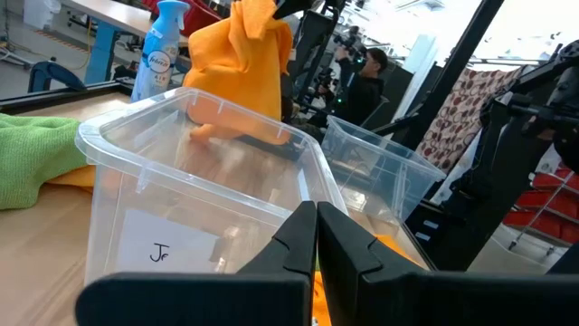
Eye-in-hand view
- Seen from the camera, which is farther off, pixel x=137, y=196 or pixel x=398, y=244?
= pixel x=398, y=244
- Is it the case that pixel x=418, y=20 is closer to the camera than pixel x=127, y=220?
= No.
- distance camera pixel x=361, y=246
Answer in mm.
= 69
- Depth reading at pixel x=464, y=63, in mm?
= 722
